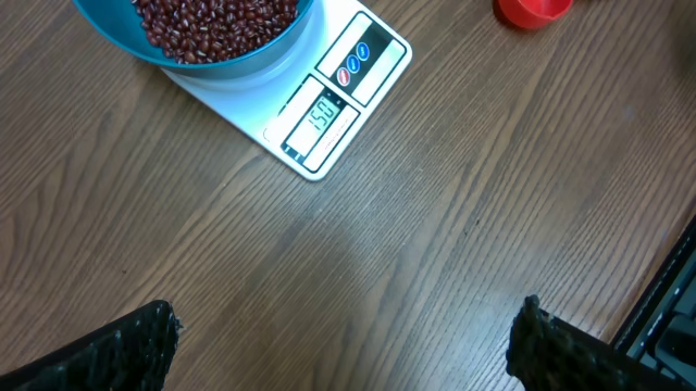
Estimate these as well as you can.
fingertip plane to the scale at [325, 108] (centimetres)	23.4
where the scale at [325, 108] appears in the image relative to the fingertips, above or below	above
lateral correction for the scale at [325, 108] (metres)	0.021 left
